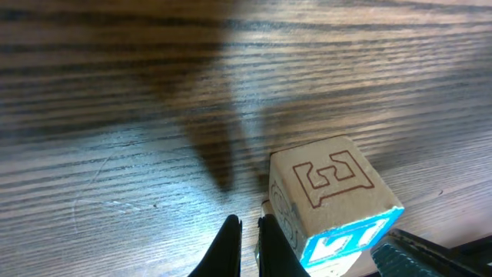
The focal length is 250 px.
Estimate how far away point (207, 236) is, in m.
0.12
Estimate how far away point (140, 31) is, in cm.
4.8
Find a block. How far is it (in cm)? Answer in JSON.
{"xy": [337, 207], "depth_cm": 7.2}
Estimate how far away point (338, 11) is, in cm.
5.6
